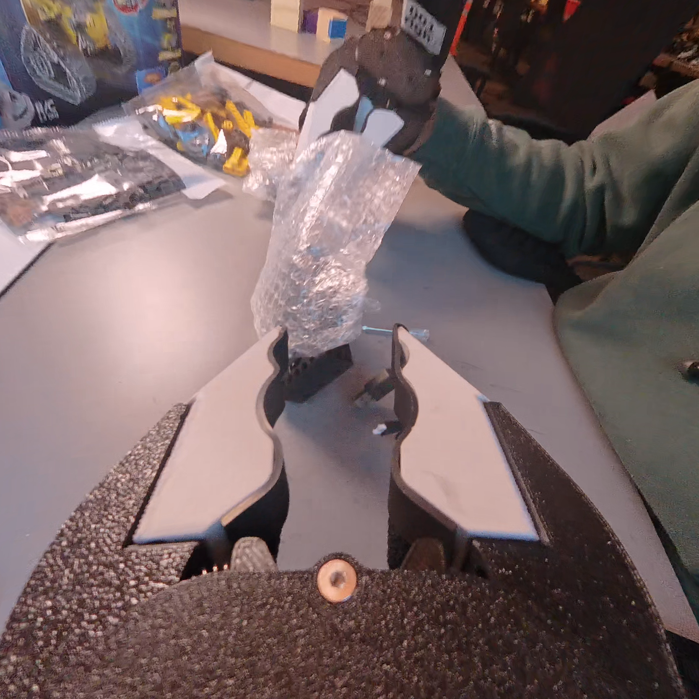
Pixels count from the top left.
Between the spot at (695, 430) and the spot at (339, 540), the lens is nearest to the spot at (339, 540).
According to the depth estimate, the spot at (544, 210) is 41 cm from the camera.
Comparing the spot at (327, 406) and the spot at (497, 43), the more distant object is the spot at (497, 43).
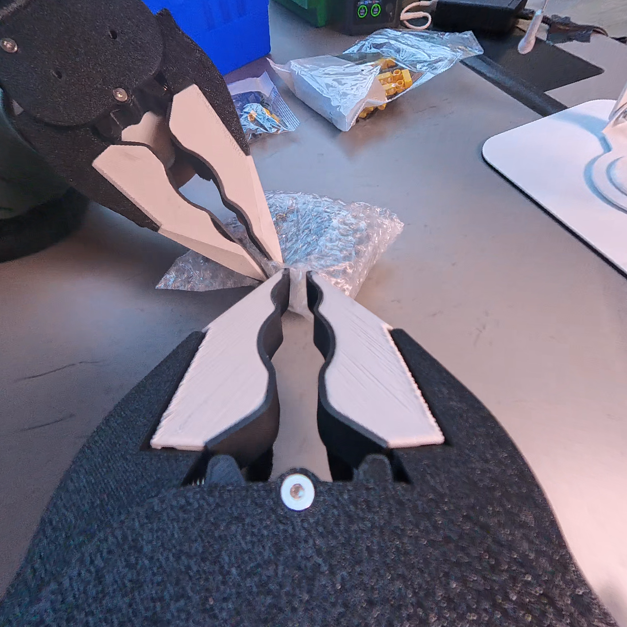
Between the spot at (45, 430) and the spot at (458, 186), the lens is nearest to the spot at (45, 430).
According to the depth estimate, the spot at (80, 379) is 20 cm from the camera.
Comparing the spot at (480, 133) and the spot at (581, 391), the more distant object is the spot at (480, 133).
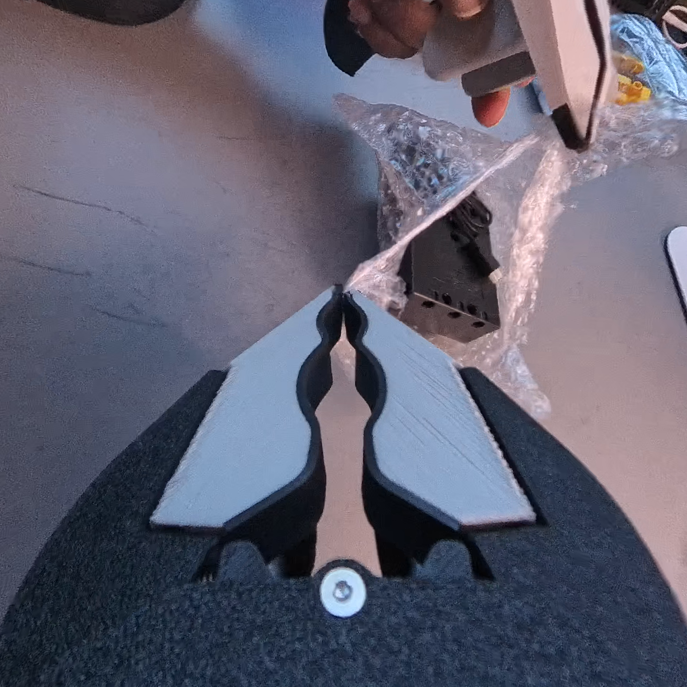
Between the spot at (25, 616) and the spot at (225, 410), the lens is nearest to the spot at (25, 616).
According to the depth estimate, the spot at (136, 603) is 6 cm from the camera.
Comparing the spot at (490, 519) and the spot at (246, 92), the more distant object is the spot at (246, 92).
